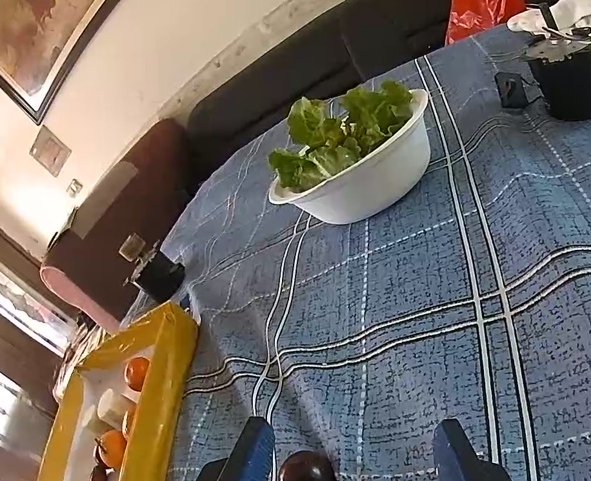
Work out whether the point at x=91, y=338 or the point at x=244, y=310 is the more distant one. the point at x=91, y=338
depth from camera for the point at x=323, y=216
Give it in cm. 31.5 cm
How far away from the viewer does the point at x=553, y=43 sit? Give it in cm. 22.9 cm
